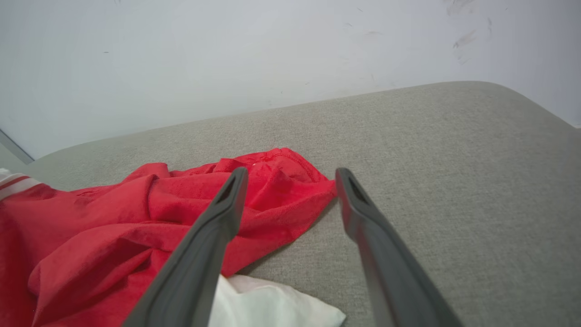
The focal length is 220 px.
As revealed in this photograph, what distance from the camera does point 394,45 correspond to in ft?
1.626

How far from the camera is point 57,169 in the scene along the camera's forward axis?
1.411 feet

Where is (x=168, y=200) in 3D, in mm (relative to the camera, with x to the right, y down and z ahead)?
(-108, 35, 197)

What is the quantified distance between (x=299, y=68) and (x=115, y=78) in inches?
19.71

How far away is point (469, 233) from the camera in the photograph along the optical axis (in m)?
0.180

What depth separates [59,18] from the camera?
0.492 metres

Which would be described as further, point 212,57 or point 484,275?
point 212,57

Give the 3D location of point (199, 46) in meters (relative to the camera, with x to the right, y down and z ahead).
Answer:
(-0.215, -0.275, 0.521)

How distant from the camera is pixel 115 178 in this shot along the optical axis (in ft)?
1.116

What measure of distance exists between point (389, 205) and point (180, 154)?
31.1 centimetres

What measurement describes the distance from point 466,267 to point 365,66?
0.484 meters

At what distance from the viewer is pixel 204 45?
20.44 inches

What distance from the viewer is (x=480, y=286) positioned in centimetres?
15.2

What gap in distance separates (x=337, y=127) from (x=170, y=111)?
20.66 inches

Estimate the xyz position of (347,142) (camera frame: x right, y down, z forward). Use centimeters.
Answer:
(7.7, -2.6, 29.4)

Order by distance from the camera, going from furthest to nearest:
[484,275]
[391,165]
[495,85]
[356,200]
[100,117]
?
[100,117], [495,85], [391,165], [484,275], [356,200]

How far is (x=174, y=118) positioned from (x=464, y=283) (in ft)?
2.339

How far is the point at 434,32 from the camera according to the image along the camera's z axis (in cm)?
47.4

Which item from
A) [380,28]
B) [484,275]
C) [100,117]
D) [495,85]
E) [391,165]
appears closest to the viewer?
[484,275]

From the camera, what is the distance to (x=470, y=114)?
30.0 centimetres

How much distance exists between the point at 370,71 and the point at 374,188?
16.10 inches

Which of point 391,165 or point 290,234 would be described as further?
point 391,165

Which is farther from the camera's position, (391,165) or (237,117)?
(237,117)
